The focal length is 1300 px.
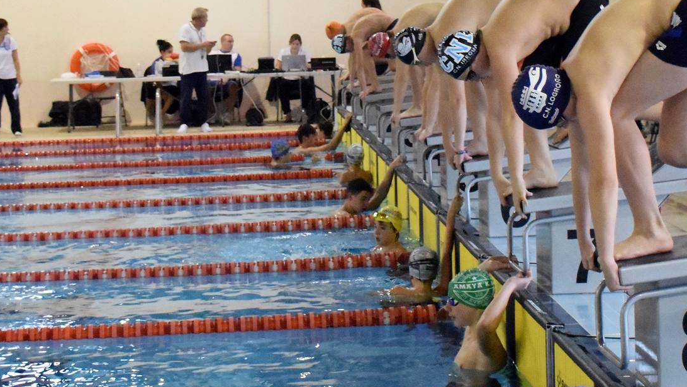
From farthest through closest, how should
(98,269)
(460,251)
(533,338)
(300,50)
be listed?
(300,50), (98,269), (460,251), (533,338)

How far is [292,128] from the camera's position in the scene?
16041mm

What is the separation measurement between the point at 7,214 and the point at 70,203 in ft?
1.69

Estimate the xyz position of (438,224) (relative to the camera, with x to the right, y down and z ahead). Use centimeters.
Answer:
(54, 17, 736)

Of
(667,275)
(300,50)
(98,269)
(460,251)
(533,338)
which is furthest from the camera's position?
(300,50)

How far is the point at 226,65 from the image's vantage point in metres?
16.1

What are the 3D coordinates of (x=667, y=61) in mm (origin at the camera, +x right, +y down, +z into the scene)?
(1058, -429, 4223)

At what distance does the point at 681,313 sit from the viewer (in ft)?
12.5

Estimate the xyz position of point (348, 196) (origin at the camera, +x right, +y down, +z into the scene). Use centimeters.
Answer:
(3, 2, 943)

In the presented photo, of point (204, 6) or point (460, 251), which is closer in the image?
point (460, 251)

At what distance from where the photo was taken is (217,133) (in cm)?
1503

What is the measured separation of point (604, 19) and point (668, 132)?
56 centimetres

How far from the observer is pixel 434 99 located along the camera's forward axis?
8.37 metres

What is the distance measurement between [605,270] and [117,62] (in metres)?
13.4

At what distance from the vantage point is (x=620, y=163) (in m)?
4.29

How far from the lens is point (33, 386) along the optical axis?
549cm

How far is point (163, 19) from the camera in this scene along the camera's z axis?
1714 cm

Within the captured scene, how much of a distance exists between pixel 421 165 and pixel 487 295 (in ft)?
11.7

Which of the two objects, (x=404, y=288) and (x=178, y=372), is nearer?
(x=178, y=372)

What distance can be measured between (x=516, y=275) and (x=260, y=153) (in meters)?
8.45

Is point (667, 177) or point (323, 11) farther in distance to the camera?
point (323, 11)

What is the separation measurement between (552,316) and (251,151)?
360 inches

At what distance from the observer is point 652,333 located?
3.87 m
